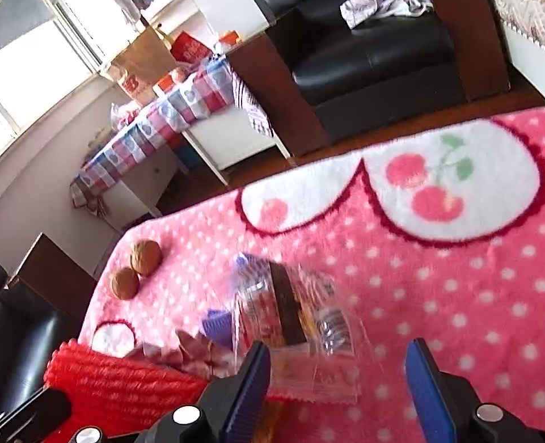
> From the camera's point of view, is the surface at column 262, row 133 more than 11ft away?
No.
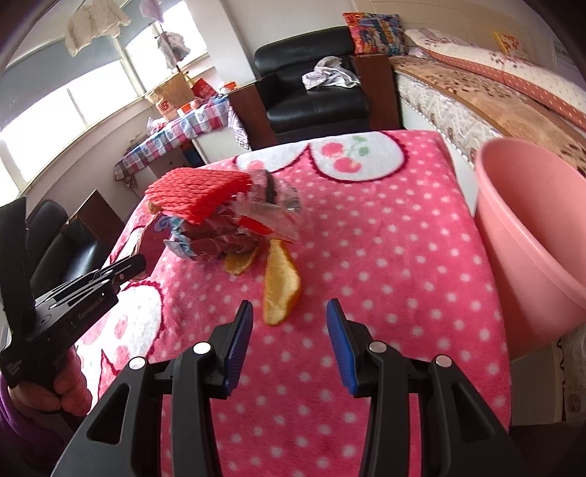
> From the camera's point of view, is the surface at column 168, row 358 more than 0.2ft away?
Yes.
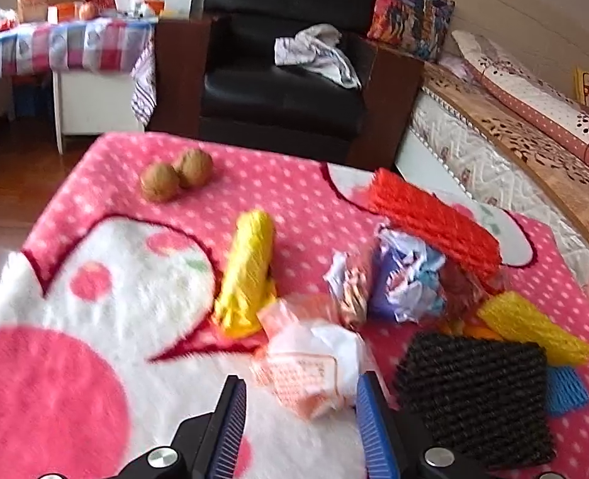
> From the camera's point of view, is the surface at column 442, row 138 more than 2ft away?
Yes.
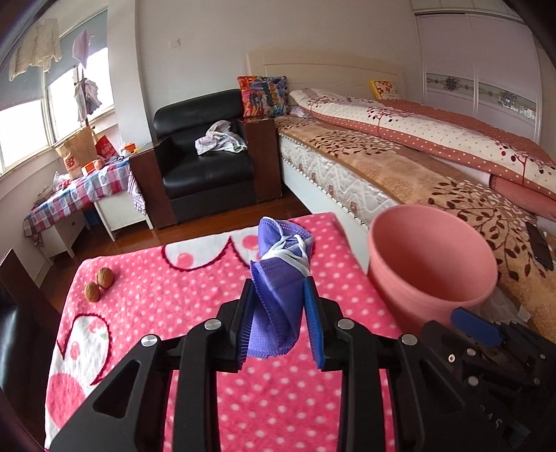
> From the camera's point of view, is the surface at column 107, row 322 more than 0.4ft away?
Yes.
